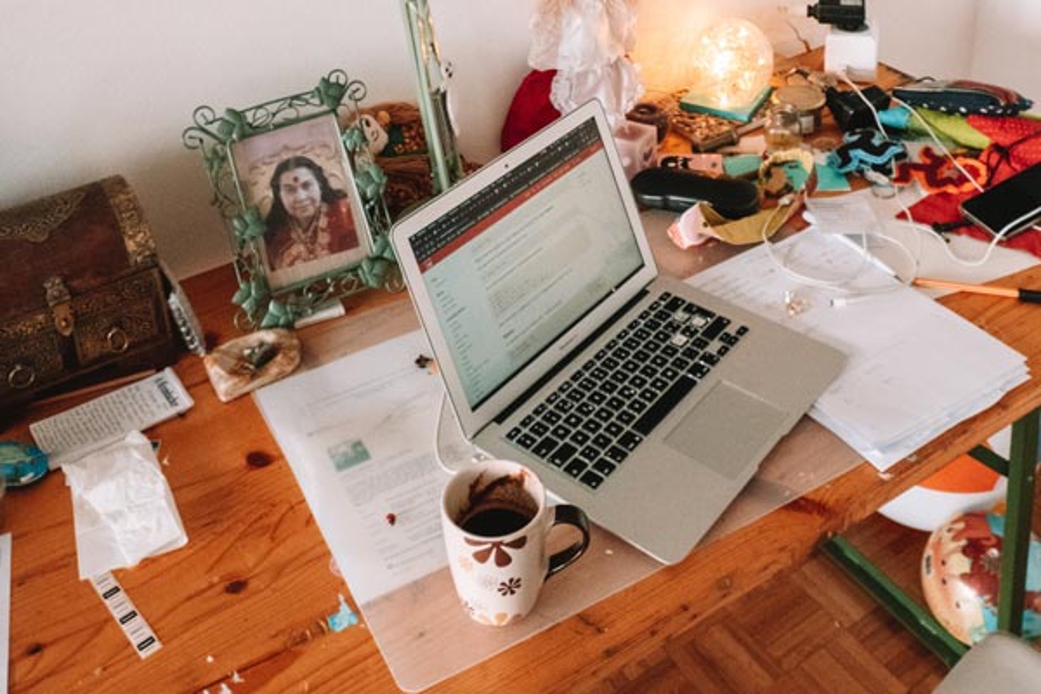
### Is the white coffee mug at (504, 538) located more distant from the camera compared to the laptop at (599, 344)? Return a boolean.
false

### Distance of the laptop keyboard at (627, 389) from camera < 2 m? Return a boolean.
true

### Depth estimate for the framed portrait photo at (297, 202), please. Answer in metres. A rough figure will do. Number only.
1.31

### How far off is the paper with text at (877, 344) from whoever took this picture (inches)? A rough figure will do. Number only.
49

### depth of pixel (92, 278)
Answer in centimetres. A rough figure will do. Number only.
123

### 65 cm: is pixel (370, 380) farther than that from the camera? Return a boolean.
true

